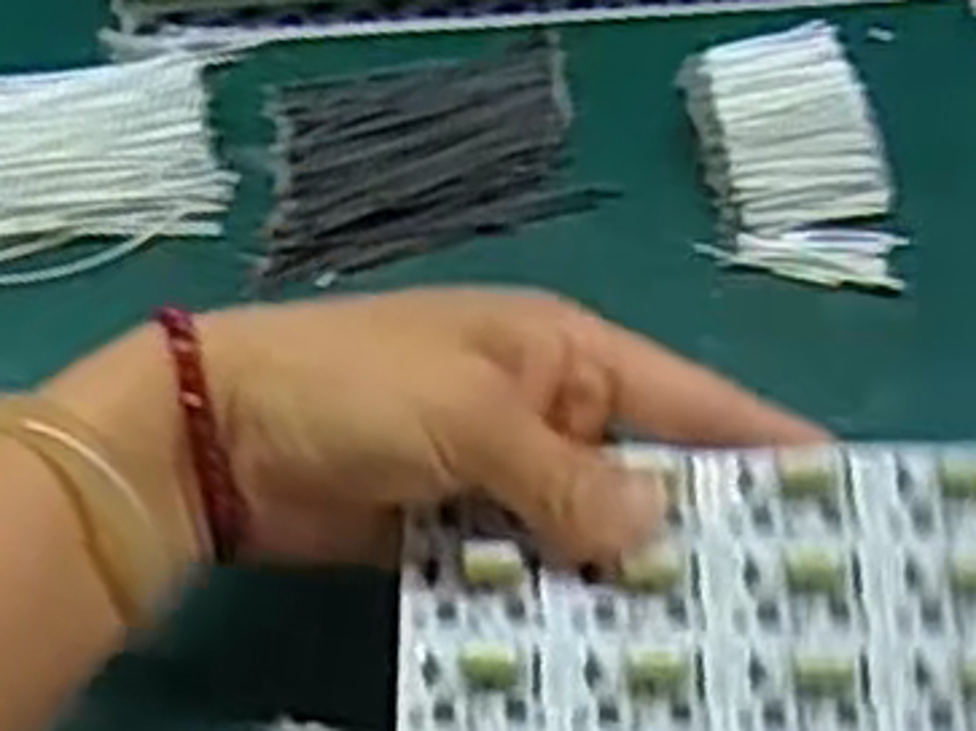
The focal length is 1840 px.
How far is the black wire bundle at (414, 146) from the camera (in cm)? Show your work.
Endpoints: (264, 292), (617, 191)
Real size ≈ 10.6 cm
Size in the image = √((617 - 264)² + (292 - 191)²) = 367 px
Distance = focal length · real size / size in the image = 1840 · 10.6 / 367 = 53.1 cm
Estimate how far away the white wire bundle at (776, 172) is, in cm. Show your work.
Endpoints: (812, 19), (810, 283)
Real size ≈ 7.5 cm
Size in the image = √((812 - 810)² + (283 - 19)²) = 264 px
Distance = focal length · real size / size in the image = 1840 · 7.5 / 264 = 52.3 cm
